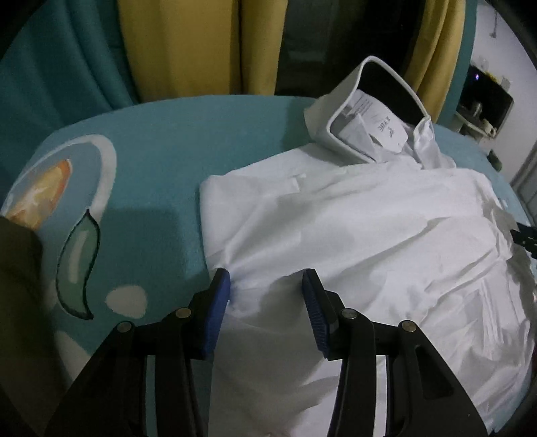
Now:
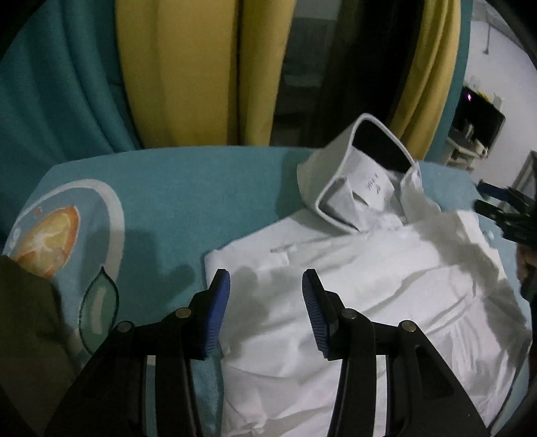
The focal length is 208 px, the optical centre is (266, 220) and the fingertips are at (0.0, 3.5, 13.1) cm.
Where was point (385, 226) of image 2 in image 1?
[402, 165]
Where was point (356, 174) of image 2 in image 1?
[367, 115]
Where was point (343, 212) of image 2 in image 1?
[357, 144]
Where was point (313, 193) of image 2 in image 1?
[323, 122]
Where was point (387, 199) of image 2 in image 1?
[401, 145]
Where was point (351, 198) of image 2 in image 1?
[365, 131]
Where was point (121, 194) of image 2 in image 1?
[116, 142]
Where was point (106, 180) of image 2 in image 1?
[102, 132]
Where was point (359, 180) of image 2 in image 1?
[371, 121]
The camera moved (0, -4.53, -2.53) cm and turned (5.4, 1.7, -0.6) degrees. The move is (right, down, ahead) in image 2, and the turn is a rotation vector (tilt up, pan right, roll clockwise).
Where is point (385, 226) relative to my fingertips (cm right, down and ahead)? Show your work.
In image 1: (402, 165)
Lens distortion: too large to triangulate
Estimated depth ≈ 21.7 cm
Right of the camera ≈ 14.1 cm
Down from the camera ≈ 0.7 cm
Offset = (right, down, depth) - fingertips = (14.1, 0.7, 21.7) - (0.0, 3.5, 13.1) = (14.1, -2.8, 8.6) cm
Between the fingers? no
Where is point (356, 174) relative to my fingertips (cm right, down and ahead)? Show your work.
In image 1: (367, 115)
Lens distortion: too large to triangulate
Estimated depth ≈ 24.5 cm
Right of the camera ≈ 11.5 cm
Down from the camera ≈ -5.9 cm
Offset = (right, down, depth) - fingertips = (11.5, -5.9, 24.5) - (0.0, 3.5, 13.1) = (11.5, -9.4, 11.4) cm
Between the fingers? no
